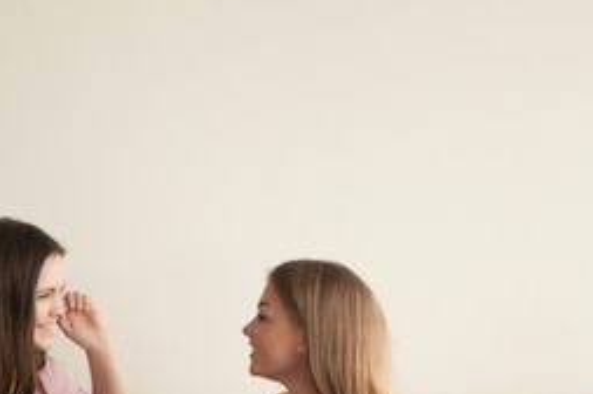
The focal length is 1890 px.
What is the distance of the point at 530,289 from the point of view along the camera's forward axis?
162 inches

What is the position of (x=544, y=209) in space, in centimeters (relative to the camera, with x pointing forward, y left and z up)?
(412, -54, -3)

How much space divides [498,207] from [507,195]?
33mm

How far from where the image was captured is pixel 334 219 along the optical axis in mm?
4165

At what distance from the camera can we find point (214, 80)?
4.23 metres

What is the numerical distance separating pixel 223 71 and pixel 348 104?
0.94 ft

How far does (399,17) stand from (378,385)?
108 cm

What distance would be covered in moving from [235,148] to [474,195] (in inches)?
21.2

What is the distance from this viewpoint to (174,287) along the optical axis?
4184 millimetres

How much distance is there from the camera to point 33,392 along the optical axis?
3.54 meters

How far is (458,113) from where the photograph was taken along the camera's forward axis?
4.16 metres

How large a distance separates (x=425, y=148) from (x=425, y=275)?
279 millimetres

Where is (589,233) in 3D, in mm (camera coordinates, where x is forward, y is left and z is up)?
(4108, -636, -79)

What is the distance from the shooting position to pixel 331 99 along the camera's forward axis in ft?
13.8

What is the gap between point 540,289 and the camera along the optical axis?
13.5 ft

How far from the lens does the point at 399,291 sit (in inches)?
163

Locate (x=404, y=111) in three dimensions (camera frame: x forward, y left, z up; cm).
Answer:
(418, -24, 19)

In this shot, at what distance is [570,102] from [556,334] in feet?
1.67
